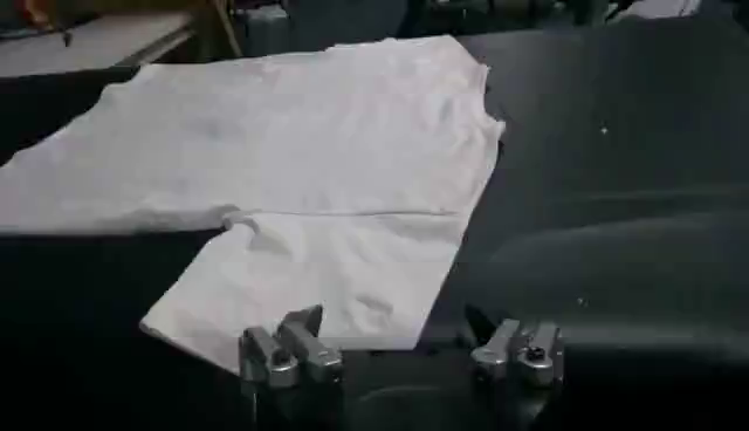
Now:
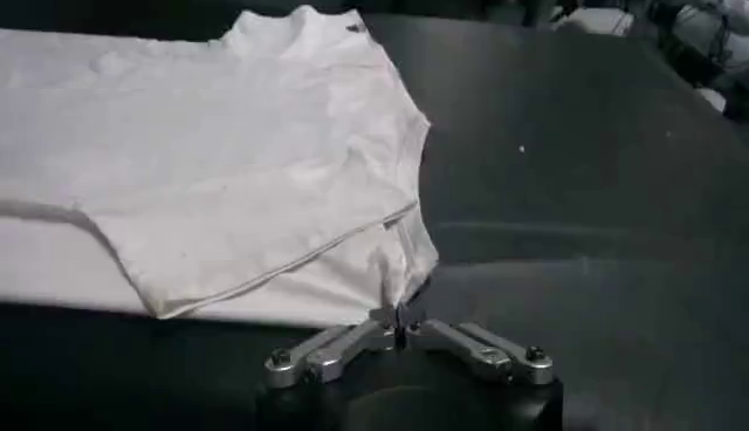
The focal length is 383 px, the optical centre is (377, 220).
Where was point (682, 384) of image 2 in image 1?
out of view
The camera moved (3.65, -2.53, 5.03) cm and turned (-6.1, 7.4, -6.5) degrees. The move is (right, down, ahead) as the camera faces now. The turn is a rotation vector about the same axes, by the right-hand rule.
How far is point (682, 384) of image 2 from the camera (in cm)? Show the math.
Same point in image 1: out of view, so can't triangulate
Estimated depth ≈ 21.3 cm
